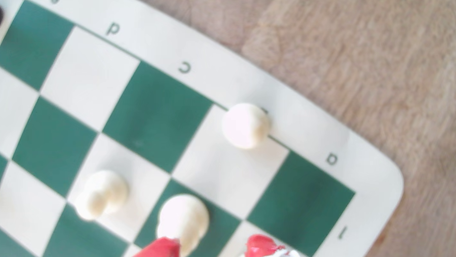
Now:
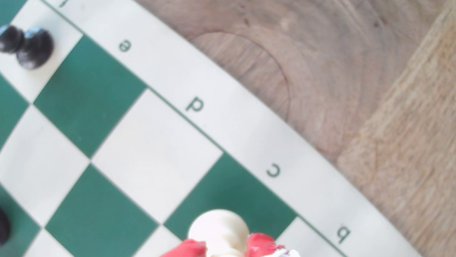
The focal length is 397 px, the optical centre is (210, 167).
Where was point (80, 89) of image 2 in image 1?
[26, 40]
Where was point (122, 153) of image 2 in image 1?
[62, 80]
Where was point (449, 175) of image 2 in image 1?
[363, 50]
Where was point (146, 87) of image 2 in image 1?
[74, 25]
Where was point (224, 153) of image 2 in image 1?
[141, 61]
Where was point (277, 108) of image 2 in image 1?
[180, 16]
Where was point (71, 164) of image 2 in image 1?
[25, 100]
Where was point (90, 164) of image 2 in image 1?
[39, 96]
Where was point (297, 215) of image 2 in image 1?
[212, 103]
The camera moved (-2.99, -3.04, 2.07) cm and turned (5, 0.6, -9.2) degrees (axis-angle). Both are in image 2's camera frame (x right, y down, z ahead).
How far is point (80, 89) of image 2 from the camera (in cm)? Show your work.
In image 1: (26, 40)
Lens distortion: too large to triangulate
Depth by eye ≈ 14.6 cm
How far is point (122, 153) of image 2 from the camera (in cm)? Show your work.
In image 1: (62, 80)
Lens distortion: too large to triangulate
Depth by eye ≈ 14.7 cm
